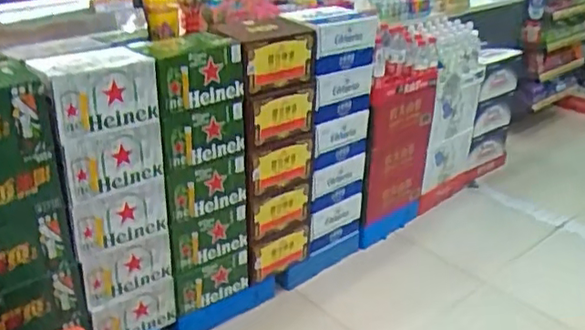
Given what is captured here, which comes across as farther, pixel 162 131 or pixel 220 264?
pixel 220 264

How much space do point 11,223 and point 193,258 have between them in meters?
0.624

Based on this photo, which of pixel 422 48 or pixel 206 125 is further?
pixel 422 48

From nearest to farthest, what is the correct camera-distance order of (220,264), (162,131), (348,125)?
1. (162,131)
2. (220,264)
3. (348,125)

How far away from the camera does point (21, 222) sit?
156.8 centimetres

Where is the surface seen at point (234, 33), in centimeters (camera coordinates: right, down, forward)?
(-19.7, -44.8, 203.7)

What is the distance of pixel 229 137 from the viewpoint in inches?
76.35

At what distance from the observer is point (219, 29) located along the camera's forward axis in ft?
6.992

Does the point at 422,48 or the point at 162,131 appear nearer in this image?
the point at 162,131

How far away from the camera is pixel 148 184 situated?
5.864 feet

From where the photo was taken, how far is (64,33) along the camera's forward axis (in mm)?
2178

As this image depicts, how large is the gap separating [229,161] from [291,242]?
483 mm

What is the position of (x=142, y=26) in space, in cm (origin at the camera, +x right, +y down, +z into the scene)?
(-48.4, -44.6, 193.3)

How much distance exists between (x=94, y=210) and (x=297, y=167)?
743 mm

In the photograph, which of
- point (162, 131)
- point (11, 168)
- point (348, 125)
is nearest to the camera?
point (11, 168)

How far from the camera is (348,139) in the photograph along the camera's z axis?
7.739 feet

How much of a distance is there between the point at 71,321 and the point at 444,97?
1.879 metres

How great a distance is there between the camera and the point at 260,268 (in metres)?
2.200

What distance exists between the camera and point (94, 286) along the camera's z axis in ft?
5.820

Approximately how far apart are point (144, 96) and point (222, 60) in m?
0.270

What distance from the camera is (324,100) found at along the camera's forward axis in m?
2.246

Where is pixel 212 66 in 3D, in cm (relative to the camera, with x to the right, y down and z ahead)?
(-23.9, -29.6, 179.1)

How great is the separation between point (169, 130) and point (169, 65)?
0.641ft
